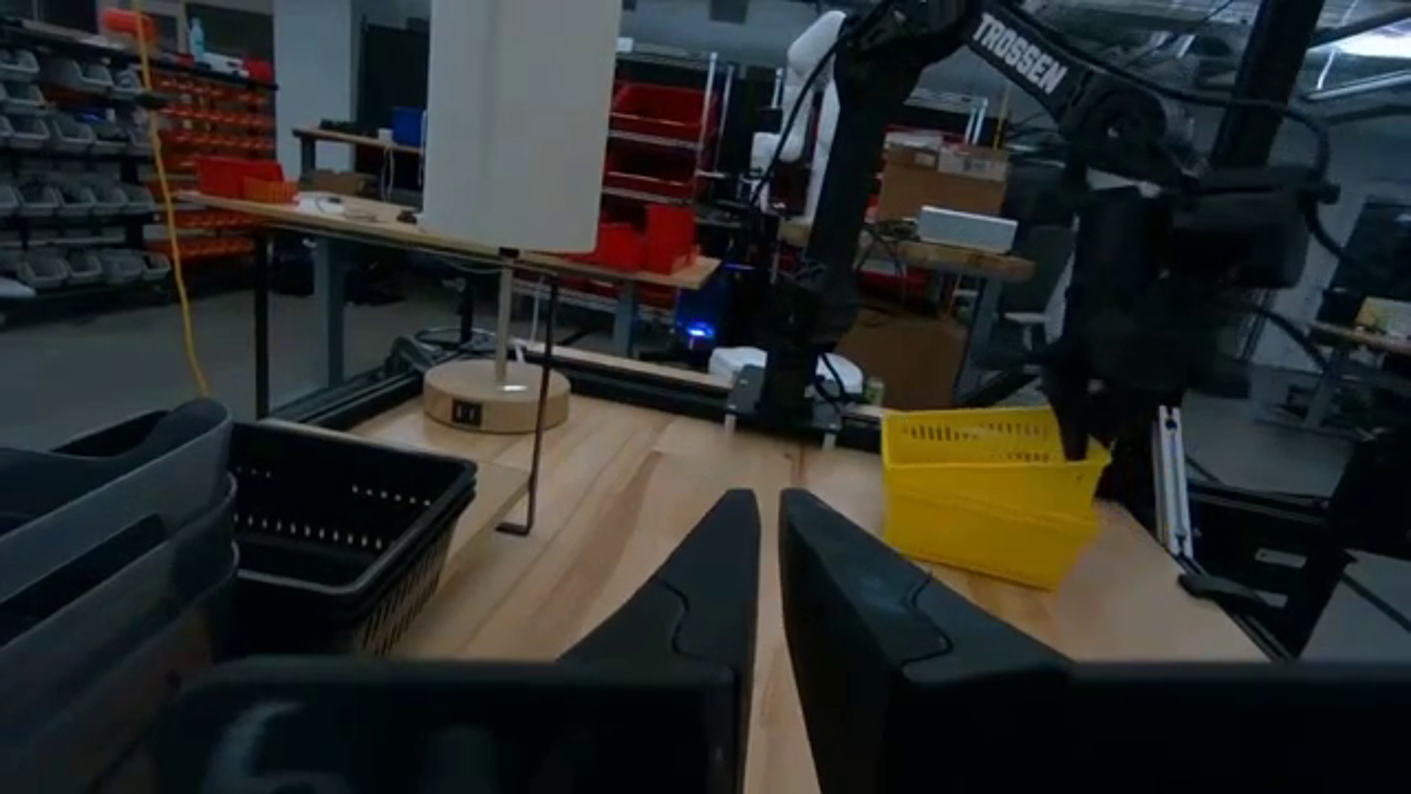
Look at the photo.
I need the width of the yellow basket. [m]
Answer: 0.15
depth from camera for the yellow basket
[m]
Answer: 0.52
